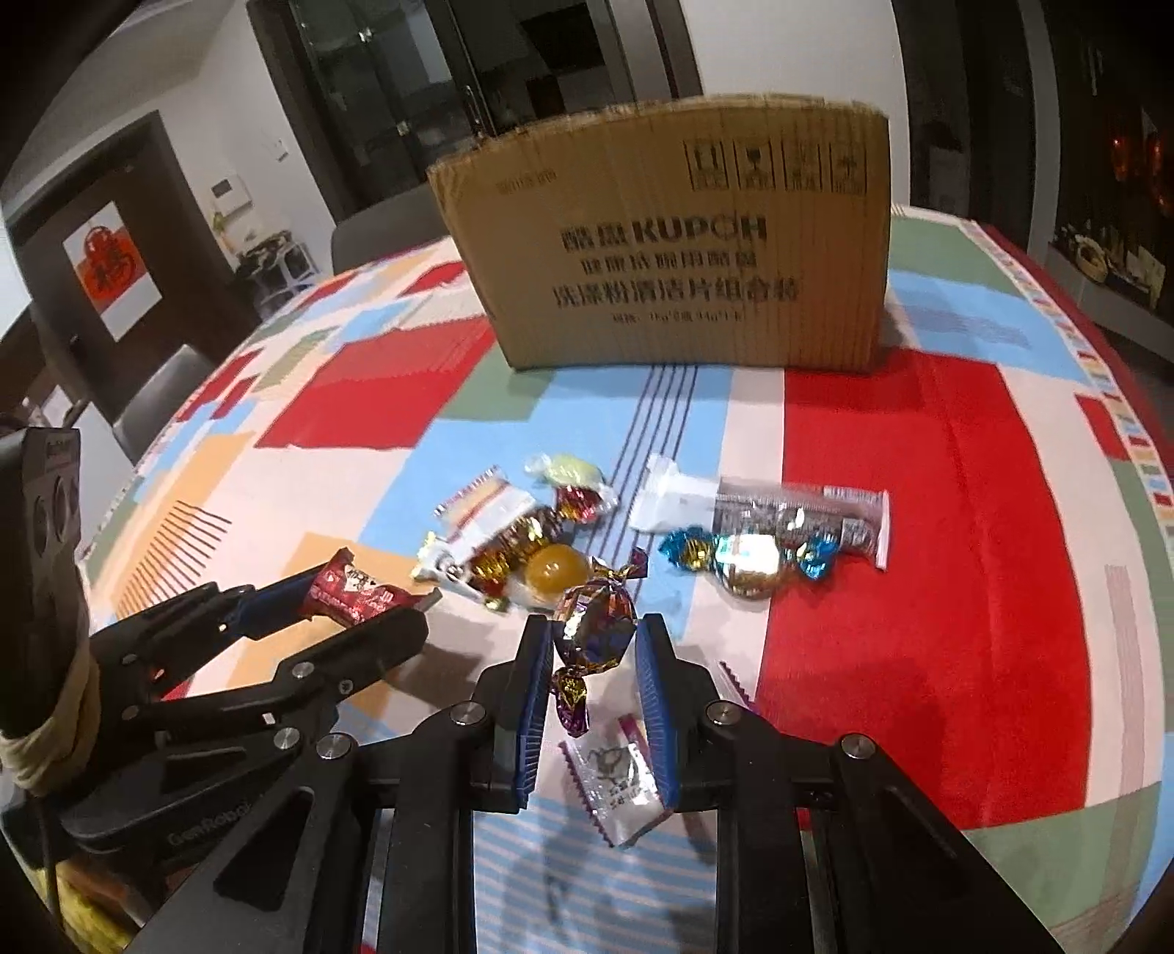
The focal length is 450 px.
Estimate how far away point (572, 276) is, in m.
0.224
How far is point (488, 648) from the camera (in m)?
0.176
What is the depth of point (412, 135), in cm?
120.0
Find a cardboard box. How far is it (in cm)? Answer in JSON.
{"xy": [711, 230], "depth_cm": 18.1}
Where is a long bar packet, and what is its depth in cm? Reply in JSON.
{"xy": [853, 518], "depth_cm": 15.5}
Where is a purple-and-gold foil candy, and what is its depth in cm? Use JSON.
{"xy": [593, 627], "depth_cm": 11.4}
